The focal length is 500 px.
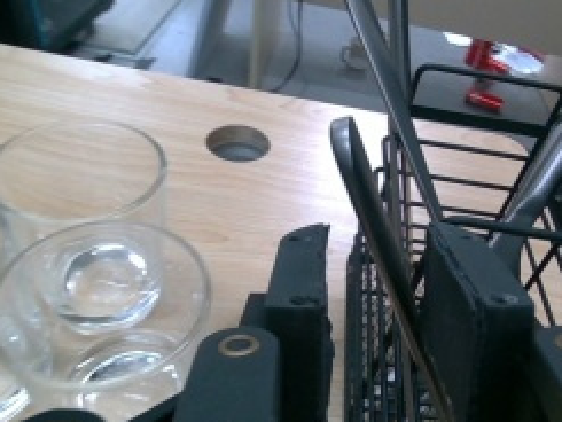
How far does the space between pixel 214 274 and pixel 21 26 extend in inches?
56.87

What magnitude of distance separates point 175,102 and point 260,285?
207mm

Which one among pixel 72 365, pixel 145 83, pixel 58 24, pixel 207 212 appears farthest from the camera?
pixel 58 24

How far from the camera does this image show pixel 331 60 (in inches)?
78.51

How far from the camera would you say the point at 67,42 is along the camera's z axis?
1751mm

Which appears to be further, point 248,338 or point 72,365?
point 72,365

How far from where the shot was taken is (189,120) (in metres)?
0.416

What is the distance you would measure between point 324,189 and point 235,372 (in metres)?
0.306

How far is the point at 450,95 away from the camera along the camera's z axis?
74.54 inches

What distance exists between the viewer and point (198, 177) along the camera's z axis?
1.192 ft

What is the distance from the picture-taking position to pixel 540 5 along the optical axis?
1.404 metres

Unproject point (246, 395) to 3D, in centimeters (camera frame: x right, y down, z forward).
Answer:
(-0.4, 2.3, 6.1)

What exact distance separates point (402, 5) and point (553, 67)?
2.127 m

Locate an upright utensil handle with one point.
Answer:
[368, 207]

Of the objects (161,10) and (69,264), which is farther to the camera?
(161,10)

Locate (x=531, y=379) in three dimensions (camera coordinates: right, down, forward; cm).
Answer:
(3.6, 2.4, 6.6)

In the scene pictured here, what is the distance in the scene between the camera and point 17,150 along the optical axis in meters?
0.238

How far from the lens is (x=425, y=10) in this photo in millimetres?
1471
